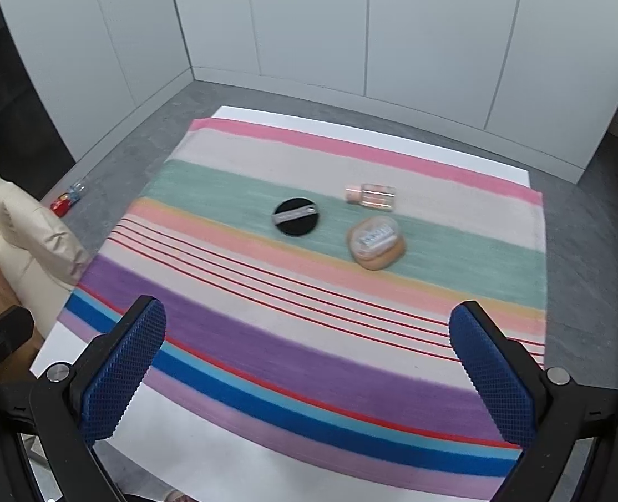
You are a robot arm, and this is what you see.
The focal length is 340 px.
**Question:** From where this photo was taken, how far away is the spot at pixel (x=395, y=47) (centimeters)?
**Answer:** It's about 96.4 cm away.

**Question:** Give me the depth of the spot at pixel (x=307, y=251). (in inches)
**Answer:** The spot at pixel (x=307, y=251) sits about 15.7 in away.

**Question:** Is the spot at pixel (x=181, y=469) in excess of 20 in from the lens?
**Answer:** No

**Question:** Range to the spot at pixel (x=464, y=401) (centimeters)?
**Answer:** Around 29.2 cm.

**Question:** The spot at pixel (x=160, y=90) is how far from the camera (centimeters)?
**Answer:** The camera is 134.0 cm from the spot at pixel (x=160, y=90).

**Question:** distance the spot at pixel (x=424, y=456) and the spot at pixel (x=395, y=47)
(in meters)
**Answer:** About 1.124 m.

